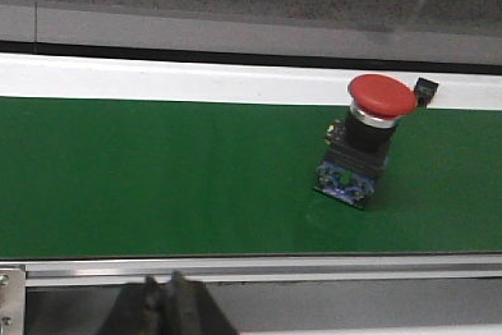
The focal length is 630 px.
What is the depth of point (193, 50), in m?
0.650
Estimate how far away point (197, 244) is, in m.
0.357
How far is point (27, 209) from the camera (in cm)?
35.9
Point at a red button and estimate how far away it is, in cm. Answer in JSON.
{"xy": [383, 97], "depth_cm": 37.7}
